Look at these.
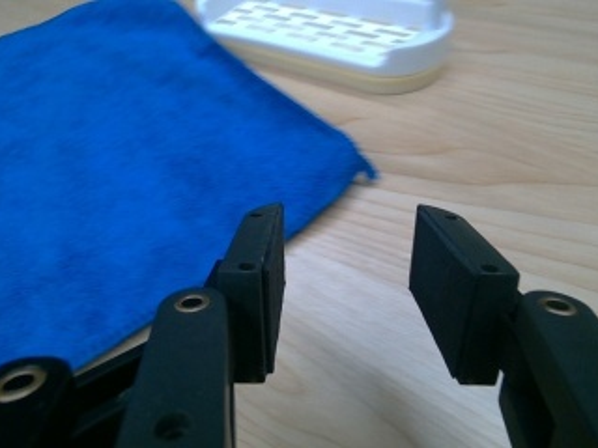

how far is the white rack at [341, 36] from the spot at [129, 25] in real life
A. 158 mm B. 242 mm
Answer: A
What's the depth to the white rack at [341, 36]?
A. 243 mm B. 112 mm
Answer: A
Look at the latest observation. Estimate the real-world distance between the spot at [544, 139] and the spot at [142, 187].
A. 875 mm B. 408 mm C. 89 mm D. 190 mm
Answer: D
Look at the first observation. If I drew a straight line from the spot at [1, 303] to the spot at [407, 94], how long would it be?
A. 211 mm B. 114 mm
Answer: A
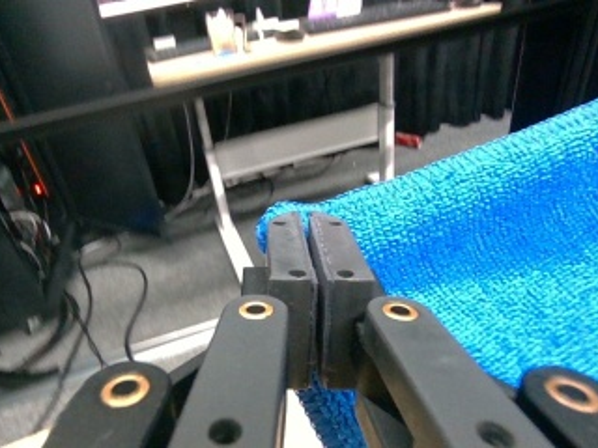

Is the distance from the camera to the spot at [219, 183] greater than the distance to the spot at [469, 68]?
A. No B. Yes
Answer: A
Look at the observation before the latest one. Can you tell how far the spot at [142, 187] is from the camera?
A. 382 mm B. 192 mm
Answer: B
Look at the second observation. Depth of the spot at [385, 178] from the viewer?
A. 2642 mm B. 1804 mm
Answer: B
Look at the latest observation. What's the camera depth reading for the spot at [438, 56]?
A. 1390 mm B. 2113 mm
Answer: B
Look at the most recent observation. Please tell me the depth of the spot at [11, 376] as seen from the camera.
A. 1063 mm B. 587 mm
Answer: A
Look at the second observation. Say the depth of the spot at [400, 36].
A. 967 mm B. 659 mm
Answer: A
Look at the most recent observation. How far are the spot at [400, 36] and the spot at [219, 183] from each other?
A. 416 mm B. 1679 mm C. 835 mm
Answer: C
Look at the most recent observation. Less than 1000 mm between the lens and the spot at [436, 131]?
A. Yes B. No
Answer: B
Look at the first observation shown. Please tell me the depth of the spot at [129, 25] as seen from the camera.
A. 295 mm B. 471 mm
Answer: A
